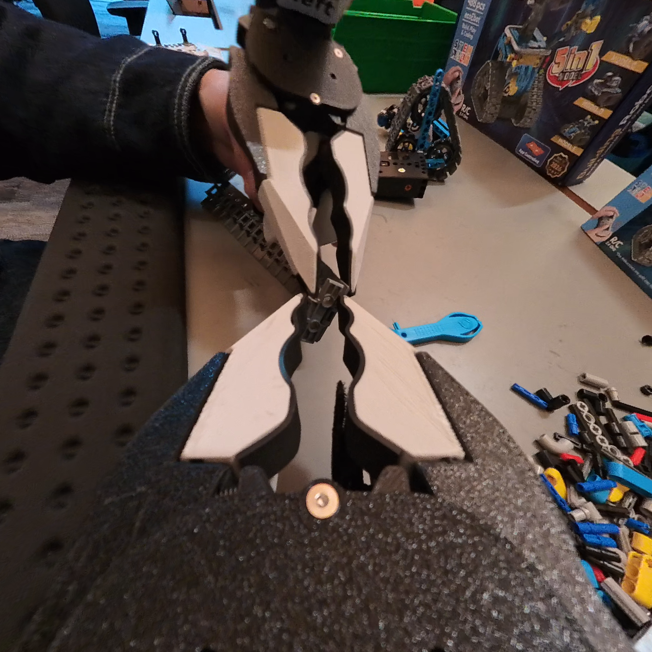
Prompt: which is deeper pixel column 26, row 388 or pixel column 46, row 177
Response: pixel column 46, row 177

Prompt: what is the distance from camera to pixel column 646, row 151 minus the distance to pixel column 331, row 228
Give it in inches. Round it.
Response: 45

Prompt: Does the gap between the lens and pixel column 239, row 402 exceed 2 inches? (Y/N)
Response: Y

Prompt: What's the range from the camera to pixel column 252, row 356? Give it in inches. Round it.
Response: 4

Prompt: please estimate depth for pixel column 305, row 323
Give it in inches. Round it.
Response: 5

